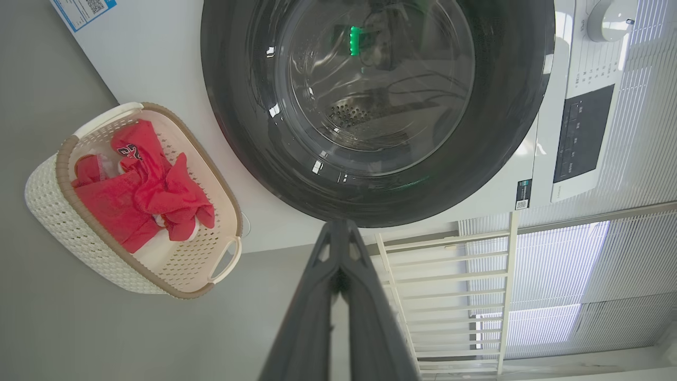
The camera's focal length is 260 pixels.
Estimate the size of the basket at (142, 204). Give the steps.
Physical span ≈ 28.8 cm
Edges: (74, 134), (217, 282)
Span in pixels = sqrt((217 - 74)^2 + (282 - 134)^2) = 206 px
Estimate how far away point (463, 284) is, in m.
1.703
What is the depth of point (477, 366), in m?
2.009
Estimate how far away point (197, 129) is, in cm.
46.9
